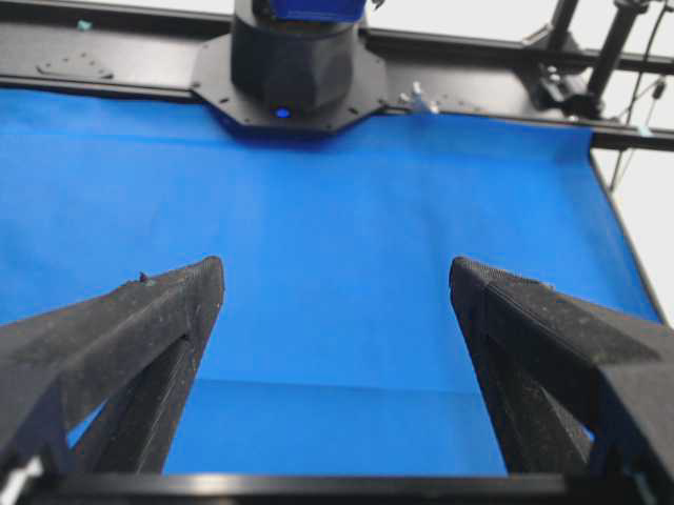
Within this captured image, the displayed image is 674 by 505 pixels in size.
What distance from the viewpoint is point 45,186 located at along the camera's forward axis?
22.71 inches

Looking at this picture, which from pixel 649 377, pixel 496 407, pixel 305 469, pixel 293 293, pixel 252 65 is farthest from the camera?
pixel 252 65

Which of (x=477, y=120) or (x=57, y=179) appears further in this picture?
(x=477, y=120)

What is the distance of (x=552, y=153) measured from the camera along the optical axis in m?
0.686

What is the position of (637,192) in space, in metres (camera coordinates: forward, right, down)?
(0.666, 0.311, -0.056)

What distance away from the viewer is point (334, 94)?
66.7cm

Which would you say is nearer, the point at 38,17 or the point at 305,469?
the point at 305,469

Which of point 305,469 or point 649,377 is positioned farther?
point 305,469

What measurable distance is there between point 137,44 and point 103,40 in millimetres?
38

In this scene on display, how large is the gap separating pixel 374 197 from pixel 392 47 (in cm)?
28.3

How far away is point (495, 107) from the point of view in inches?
29.45

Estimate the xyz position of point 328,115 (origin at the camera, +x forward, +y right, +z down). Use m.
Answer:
(0.656, 0.002, -0.130)

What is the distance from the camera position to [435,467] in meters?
0.438

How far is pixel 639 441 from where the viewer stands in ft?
0.285

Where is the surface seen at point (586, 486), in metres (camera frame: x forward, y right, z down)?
(0.088, 0.034, 0.031)

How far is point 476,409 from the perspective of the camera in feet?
1.547

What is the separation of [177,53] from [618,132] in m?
0.491

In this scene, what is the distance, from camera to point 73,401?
9.4 cm

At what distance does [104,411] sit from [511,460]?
0.261ft

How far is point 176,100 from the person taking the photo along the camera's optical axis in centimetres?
66.8

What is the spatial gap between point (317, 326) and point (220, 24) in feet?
1.457

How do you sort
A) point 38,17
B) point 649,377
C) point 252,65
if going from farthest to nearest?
point 38,17, point 252,65, point 649,377

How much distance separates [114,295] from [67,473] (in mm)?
43
